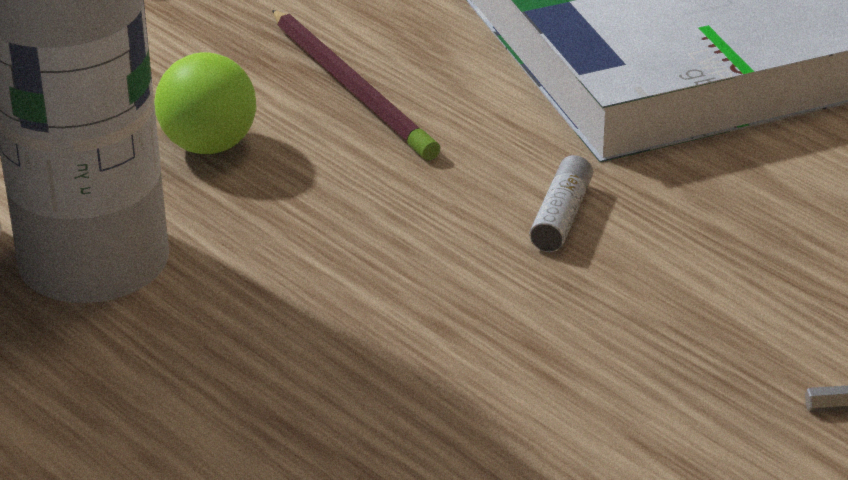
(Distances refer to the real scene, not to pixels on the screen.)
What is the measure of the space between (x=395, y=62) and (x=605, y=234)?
15.9cm

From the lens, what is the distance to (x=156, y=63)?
96.0 centimetres

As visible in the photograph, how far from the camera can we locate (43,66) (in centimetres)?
75.5

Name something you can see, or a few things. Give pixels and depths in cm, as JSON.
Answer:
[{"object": "pencil", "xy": [359, 87], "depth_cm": 92.7}, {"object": "ball", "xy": [205, 103], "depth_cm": 87.1}]

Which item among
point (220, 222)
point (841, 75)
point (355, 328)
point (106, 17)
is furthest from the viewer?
point (841, 75)

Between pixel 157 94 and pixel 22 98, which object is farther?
pixel 157 94

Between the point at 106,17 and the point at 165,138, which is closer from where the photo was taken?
the point at 106,17

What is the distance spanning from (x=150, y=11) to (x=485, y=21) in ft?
0.520

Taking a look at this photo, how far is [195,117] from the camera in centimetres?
87.3

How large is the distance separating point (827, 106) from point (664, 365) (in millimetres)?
195

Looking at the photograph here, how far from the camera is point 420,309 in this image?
813mm

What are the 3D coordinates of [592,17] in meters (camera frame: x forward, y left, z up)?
(0.934, -0.074, 0.098)

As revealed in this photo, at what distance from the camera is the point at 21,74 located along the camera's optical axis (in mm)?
760

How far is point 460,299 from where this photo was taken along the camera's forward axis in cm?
81.8

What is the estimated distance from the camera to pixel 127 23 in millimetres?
762

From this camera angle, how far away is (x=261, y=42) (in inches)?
38.34

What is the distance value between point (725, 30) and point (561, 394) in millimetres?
227

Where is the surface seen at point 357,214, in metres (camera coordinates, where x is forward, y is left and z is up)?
(0.864, 0.027, 0.010)
